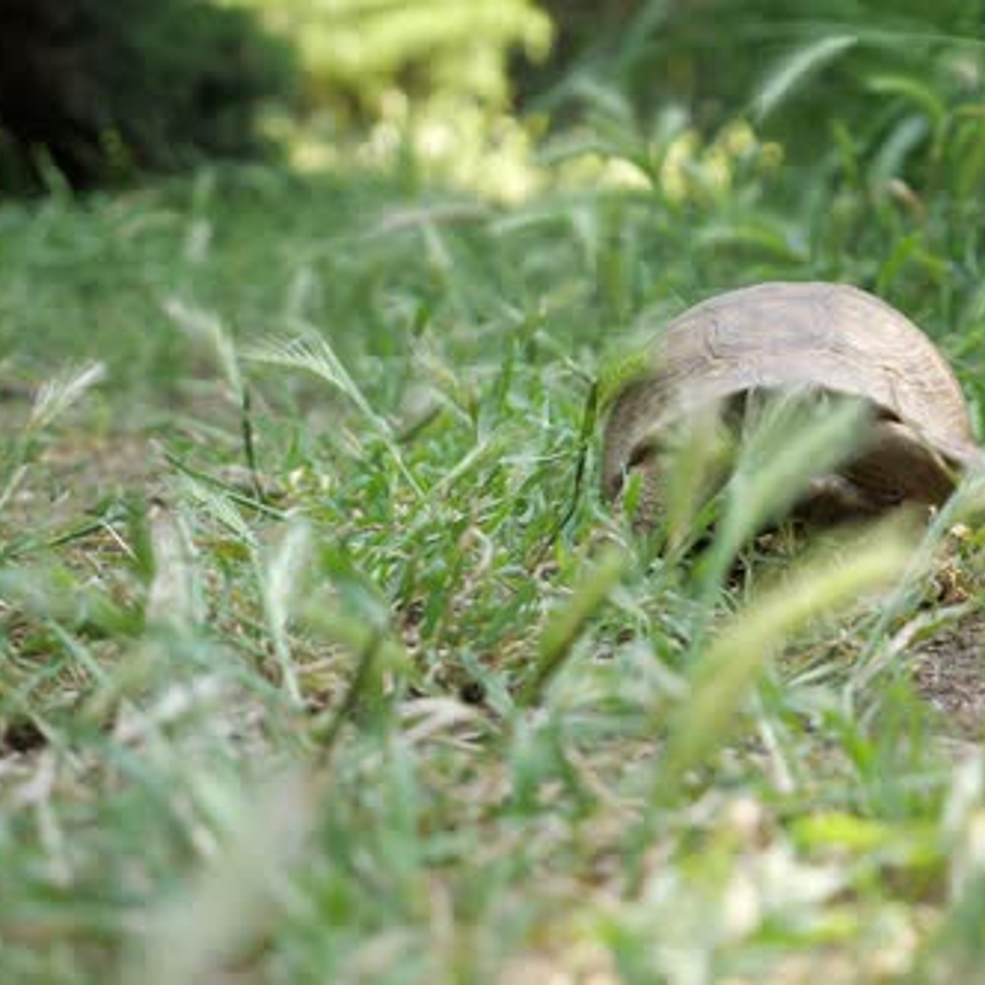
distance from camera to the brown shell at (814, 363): 99.5cm
